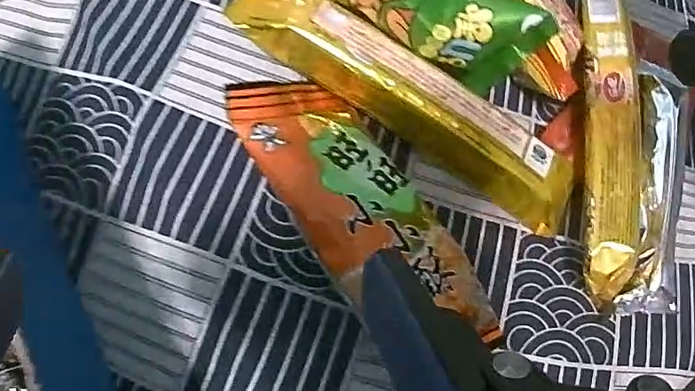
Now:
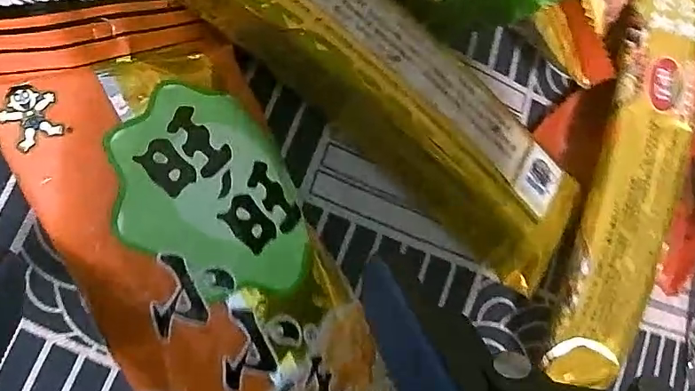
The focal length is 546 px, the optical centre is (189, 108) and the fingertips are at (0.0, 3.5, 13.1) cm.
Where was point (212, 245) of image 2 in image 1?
[368, 191]
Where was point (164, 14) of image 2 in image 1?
[316, 92]
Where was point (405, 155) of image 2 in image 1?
[458, 157]
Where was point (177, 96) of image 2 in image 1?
[336, 127]
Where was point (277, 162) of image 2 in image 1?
[390, 160]
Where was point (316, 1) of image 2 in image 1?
[399, 73]
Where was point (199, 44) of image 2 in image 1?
[338, 107]
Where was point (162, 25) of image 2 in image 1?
[317, 98]
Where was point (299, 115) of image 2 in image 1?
[396, 143]
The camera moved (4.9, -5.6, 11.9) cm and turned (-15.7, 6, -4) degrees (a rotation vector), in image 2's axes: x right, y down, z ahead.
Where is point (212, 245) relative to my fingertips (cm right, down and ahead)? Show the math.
Same point in image 1: (368, 191)
Lens distortion: small
Corrected for the turn = (368, 191) rotated by (15.7, -6, 4) degrees = (305, 50)
Shift in y = 50 − 245 = -195 px
Pixels from centre = 50 − 108 = -58 px
Depth = (focal length × move down − pixels from centre × move ahead) ÷ shift = (546 × (-5.6) − (-58) × 11.9) ÷ (-195) = (-3057.6 − (-690.2)) ÷ (-195) = -2367.4 ÷ (-195) = 12.1 cm
Right of the camera = (x − centre x) × depth ÷ focal length = (212 − 189) × 12.1 ÷ 546 = 0.5 cm
Down from the camera = (y − centre y) × depth ÷ focal length = (245 − 108) × 12.1 ÷ 546 = 3.0 cm
Offset = (right, down, depth) − fingertips = (0.5, 3.0, 12.1) − (0.0, 3.5, 13.1) = (0.5, -0.5, -1.0) cm
Between the fingers? yes
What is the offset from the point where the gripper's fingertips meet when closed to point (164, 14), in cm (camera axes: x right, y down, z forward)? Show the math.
Same point in image 1: (316, 92)
Lens distortion: small
Corrected for the turn = (316, 92) rotated by (15.7, -6, 4) degrees = (267, -54)
Shift in x = 267 − 164 = 103 px
Pixels from centre = 267 − 189 = 78 px
Depth = (focal length × move right − pixels from centre × move ahead) ÷ shift = (546 × 4.9 − 78 × 11.9) ÷ 103 = (2675.4 − 928.2) ÷ 103 = 1747.2 ÷ 103 = 17.0 cm
Right of the camera = (x − centre x) × depth ÷ focal length = (164 − 189) × 17.0 ÷ 546 = -0.8 cm
Down from the camera = (y − centre y) × depth ÷ focal length = (14 − 108) × 17.0 ÷ 546 = -2.9 cm
Offset = (right, down, depth) − fingertips = (-0.8, -2.9, 17.0) − (0.0, 3.5, 13.1) = (-0.8, -6.4, 3.9) cm
Between the fingers? no
